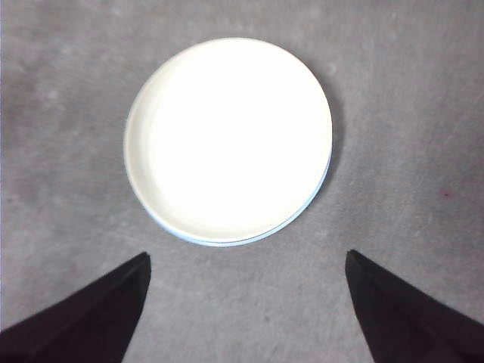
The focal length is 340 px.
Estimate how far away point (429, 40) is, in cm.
35.2
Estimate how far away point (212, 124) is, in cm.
36.3
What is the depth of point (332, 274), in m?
0.302
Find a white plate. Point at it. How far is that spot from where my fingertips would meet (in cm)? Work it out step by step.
Where the fingertips would meet: at (250, 262), depth: about 12.3 cm
White plate: at (228, 136), depth: about 35.7 cm
Forward = object depth - fingertip depth = 35.7 - 12.3 = 23.4 cm
Right of the fingertips: about -2.2 cm
Down from the fingertips: about -7.6 cm
Distance = sqrt(forward^2 + right^2 + down^2) = sqrt(23.4^2 + (-2.2)^2 + (-7.6)^2) = 24.7 cm
